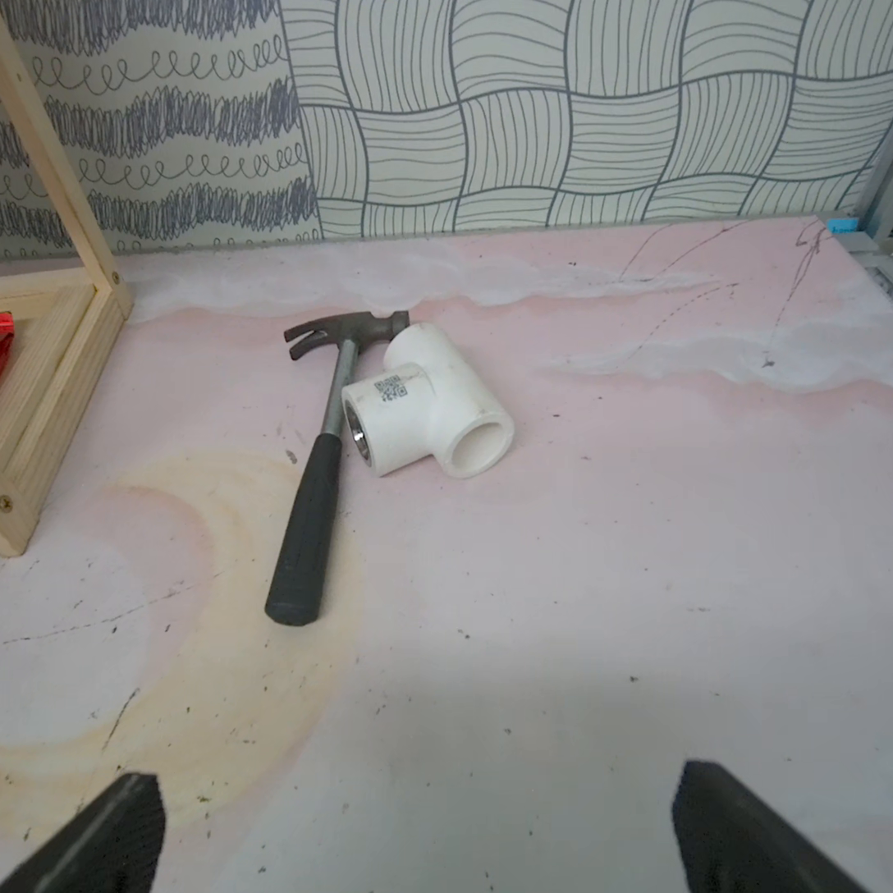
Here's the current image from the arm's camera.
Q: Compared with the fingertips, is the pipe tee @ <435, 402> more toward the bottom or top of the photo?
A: top
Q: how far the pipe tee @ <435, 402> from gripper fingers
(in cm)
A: 14.6
